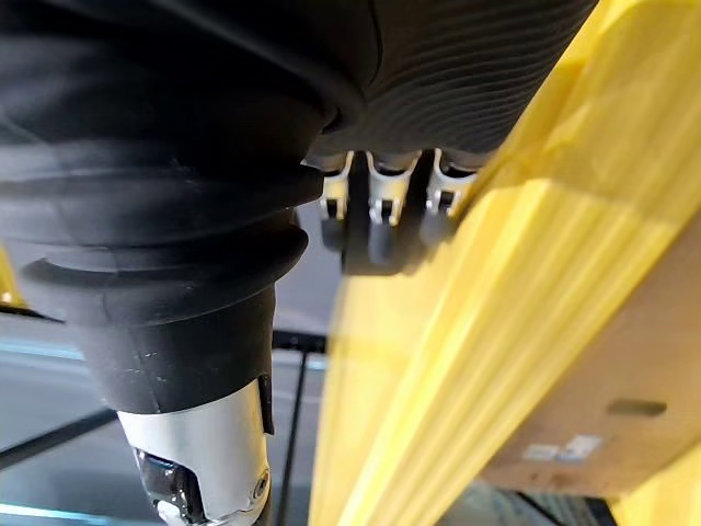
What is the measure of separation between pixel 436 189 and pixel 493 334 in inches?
2.87

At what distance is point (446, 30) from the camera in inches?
2.15

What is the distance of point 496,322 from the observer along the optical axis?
145 millimetres

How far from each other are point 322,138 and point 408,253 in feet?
0.309

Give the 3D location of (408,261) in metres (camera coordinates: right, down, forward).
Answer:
(0.035, -0.008, 0.177)

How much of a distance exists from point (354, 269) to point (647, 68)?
141 mm

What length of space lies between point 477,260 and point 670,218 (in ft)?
0.223

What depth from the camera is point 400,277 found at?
0.214 metres

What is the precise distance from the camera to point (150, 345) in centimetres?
6.3

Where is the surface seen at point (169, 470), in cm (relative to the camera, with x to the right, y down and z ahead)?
(-4.2, 4.8, 8.2)

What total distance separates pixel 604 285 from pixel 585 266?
0.015 metres

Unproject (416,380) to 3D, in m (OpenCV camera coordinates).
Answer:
(0.042, 0.059, 0.187)

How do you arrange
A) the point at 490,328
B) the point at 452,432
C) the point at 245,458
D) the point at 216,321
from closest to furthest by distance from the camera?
the point at 216,321 → the point at 245,458 → the point at 490,328 → the point at 452,432

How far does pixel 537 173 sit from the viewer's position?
0.103 meters

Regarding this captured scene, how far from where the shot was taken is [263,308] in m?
0.073

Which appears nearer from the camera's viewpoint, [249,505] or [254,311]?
[254,311]

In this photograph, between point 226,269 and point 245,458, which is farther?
point 245,458

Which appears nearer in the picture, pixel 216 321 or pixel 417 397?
pixel 216 321

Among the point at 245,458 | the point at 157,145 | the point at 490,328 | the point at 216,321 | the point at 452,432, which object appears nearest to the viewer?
the point at 157,145

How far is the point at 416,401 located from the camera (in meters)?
0.193

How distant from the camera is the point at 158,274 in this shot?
55 millimetres

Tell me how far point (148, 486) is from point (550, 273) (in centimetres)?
14.8

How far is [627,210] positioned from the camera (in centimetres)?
11.6
